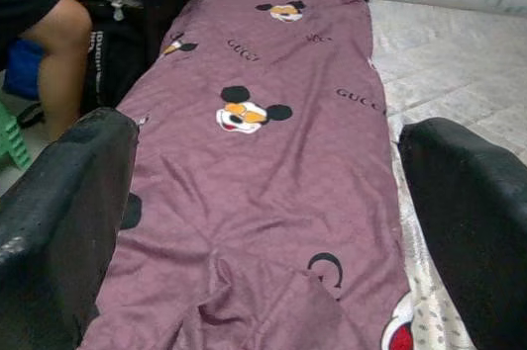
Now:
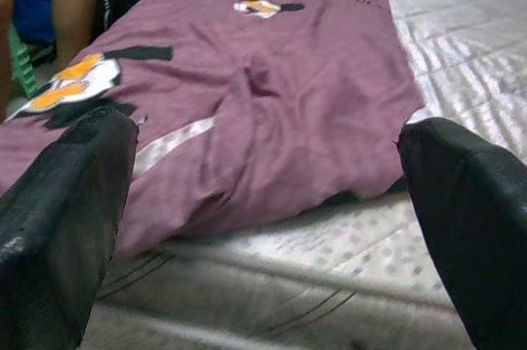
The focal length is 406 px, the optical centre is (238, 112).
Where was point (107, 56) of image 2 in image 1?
hidden
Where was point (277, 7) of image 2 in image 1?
[263, 113]
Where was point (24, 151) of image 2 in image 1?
out of view
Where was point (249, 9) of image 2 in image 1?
[232, 119]
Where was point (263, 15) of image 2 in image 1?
[246, 129]
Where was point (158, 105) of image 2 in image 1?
[118, 304]
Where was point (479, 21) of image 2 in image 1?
[482, 115]
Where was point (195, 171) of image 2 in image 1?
out of view
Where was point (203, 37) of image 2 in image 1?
[178, 177]
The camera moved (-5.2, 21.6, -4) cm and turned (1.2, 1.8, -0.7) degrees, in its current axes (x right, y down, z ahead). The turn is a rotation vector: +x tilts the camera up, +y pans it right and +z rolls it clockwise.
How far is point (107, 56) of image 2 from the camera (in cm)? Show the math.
In image 1: hidden, so can't triangulate
Depth ≈ 54.2 cm
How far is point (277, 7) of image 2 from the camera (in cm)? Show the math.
In image 1: (263, 113)
Lens distortion: small
Corrected for the turn = (263, 113) rotated by (-1.2, -1.8, 0.7) degrees = (250, 122)
Parallax in y = 122 - 7 = 115 px
Pixels from centre = 122 - 112 = 10 px
Depth = (focal length · move down - pixels from centre · move ahead) / parallax = (406 · 21.6 - 10 · (-4)) / 115 = (8769.6 - (-40)) / 115 = 8809.6 / 115 = 76.6 cm
